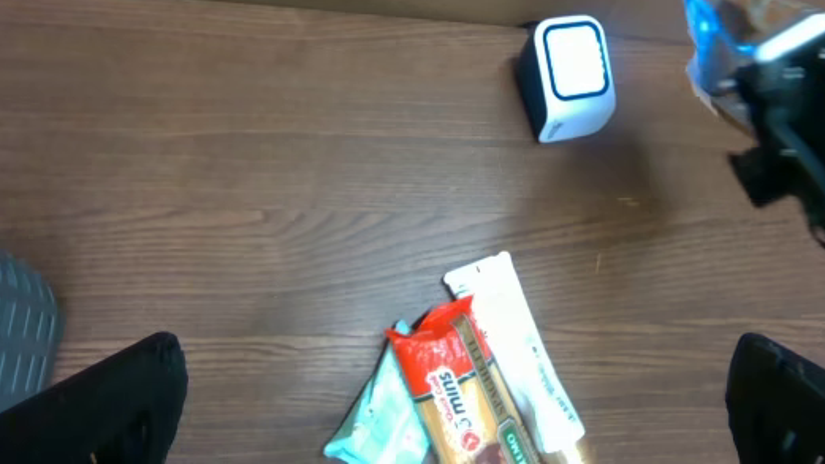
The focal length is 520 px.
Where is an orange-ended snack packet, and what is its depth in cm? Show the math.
Position in the image: (466, 407)
Edge pixels: (420, 413), (502, 378)
Apparent size = sqrt((502 - 420)**2 + (413 - 378)**2) = 89 px
Actual size ~ 8.0 cm
Distance = focal length * actual size / apparent size = 520 * 8.0 / 89 = 46.7 cm
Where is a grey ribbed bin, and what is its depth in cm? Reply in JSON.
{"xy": [0, 330], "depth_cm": 35.6}
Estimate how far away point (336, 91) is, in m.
0.589
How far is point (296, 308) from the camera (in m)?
0.499
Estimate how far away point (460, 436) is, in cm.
44.4
